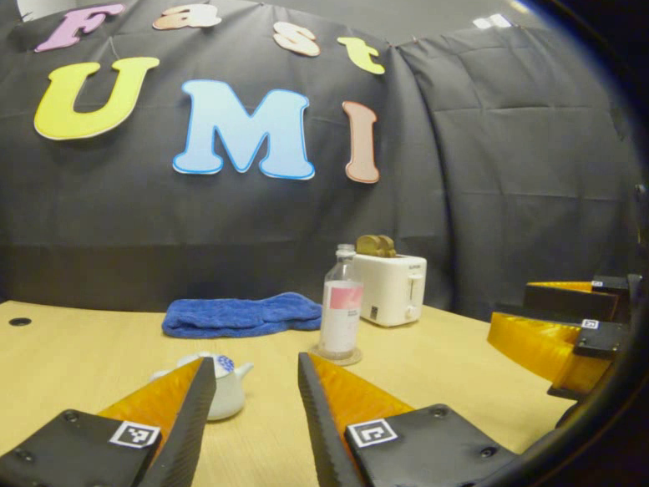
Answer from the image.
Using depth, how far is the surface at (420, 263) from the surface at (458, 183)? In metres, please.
Somewhere around 0.483 m.
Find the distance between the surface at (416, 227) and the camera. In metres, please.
0.897 m.
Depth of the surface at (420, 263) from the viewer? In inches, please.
I'd estimate 22.3 in.
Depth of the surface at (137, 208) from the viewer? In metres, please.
Looks like 0.493 m.
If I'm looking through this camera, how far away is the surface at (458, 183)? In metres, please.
About 0.848 m.
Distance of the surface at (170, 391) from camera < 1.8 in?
No
